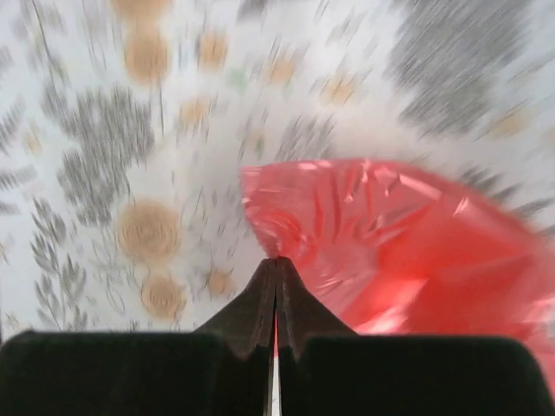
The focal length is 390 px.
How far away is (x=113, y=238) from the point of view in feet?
0.796

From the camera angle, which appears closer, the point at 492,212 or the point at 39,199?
the point at 492,212

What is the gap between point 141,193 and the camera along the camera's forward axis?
0.238 metres

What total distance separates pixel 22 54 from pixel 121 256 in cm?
13.8

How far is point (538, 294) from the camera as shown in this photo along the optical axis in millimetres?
219

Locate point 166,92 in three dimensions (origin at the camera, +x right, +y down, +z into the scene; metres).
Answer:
(-0.066, -0.069, 0.231)

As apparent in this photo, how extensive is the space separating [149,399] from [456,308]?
0.743 ft

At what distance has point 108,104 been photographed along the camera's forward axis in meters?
0.235

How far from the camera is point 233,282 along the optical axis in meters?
0.237

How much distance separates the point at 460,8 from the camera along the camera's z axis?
210 millimetres

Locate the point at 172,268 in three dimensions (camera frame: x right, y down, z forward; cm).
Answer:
(-6.6, 3.8, 24.1)

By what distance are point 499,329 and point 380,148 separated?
0.413ft

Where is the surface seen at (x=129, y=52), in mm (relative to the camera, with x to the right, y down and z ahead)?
(-88, -92, 231)

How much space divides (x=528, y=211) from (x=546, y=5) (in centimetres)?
11.0

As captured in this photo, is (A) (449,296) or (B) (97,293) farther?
(B) (97,293)

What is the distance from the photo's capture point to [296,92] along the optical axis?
22.3 centimetres

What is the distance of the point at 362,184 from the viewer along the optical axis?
8.66 inches

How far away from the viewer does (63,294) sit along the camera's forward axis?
250 millimetres

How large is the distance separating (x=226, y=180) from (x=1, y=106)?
0.493 feet

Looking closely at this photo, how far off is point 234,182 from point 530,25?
0.184 metres

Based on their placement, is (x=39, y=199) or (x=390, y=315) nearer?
(x=390, y=315)
